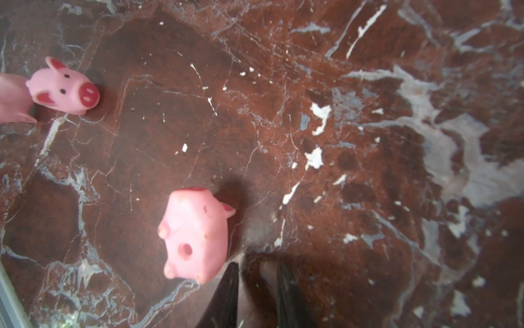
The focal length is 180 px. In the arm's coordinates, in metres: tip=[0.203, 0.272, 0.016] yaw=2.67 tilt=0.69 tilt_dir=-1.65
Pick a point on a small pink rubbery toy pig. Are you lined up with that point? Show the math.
Small pink rubbery toy pig: at (193, 224)
Going straight down, the gripper lands at: (257, 265)
Gap right in the picture ≈ -0.021 m
Gap up in the picture ≈ 0.023 m
Picture right, in the arm's axes = (cos(yaw), sin(yaw)) = (cos(2.67), sin(2.67)) = (-0.891, 0.454)
Picture up, in the arm's axes = (-sin(yaw), cos(yaw)) = (-0.454, -0.891)
Move = gap right × picture right + gap up × picture up = -0.021 × (-0.891, 0.454) + 0.023 × (-0.454, -0.891) = (0.008, -0.030) m
Target = tip + move = (0.203, 0.272) + (0.008, -0.030) = (0.211, 0.242) m
Length of the move = √(0.008² + (-0.030)²) = 0.031 m
Lined up (within 0.02 m)? 0.031 ≥ 0.02, so no
